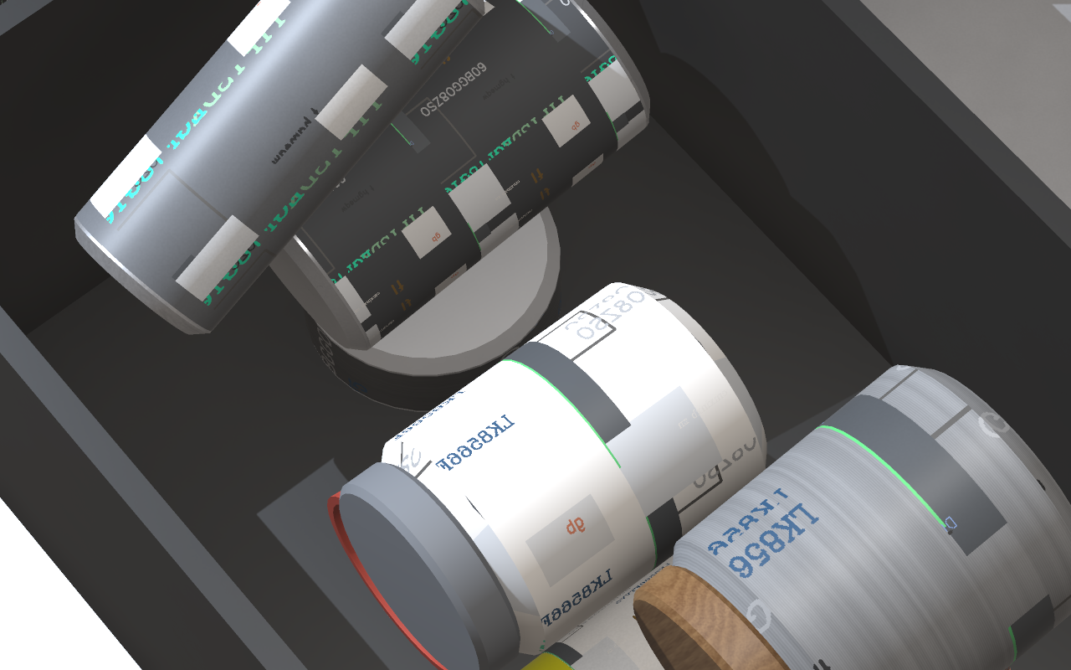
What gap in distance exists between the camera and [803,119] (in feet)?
3.87

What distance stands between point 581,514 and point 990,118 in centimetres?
28.2

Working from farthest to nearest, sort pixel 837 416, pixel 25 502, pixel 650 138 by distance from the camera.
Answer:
1. pixel 650 138
2. pixel 25 502
3. pixel 837 416

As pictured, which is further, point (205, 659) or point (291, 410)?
point (291, 410)

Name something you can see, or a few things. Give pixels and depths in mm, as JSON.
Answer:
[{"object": "can", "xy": [466, 165], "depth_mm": 1166}]

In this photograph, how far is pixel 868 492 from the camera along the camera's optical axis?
3.469 ft

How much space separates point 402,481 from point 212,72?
0.455 ft

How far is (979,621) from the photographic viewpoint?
1058mm

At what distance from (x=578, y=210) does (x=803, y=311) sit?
83 millimetres

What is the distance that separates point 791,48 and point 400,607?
20.6 cm

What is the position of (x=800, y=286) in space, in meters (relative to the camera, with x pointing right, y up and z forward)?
(0.087, 0.016, 1.258)

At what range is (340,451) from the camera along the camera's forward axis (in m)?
1.23

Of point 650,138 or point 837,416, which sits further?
point 650,138

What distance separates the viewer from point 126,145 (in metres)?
1.21

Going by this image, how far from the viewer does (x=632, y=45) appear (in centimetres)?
126.3

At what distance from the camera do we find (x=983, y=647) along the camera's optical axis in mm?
1063

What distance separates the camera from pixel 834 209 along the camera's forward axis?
120.3cm

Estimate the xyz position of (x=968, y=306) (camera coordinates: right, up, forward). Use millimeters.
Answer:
(131, 9, 1160)
